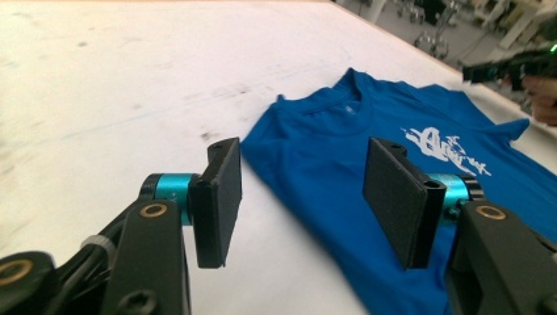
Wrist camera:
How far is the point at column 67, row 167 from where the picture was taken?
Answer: 0.165m
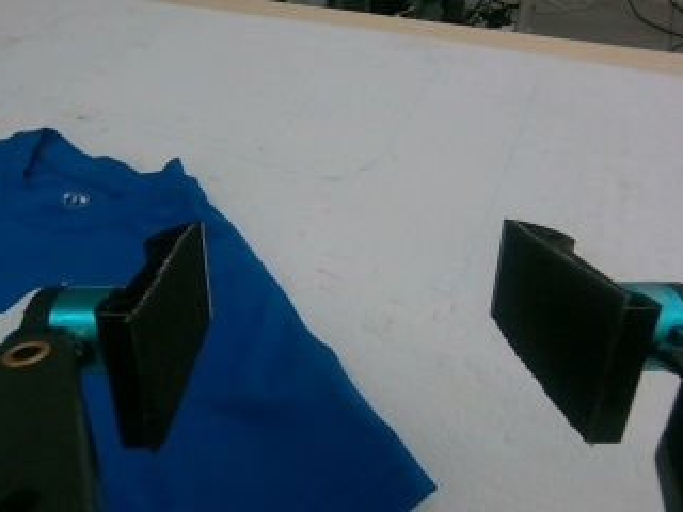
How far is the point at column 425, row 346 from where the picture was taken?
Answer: 0.202m
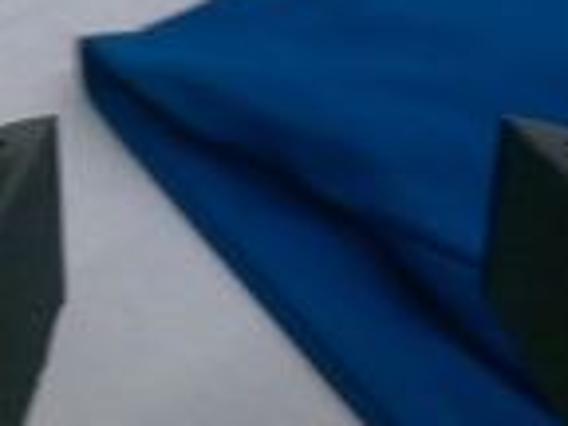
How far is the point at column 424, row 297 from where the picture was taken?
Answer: 0.160m
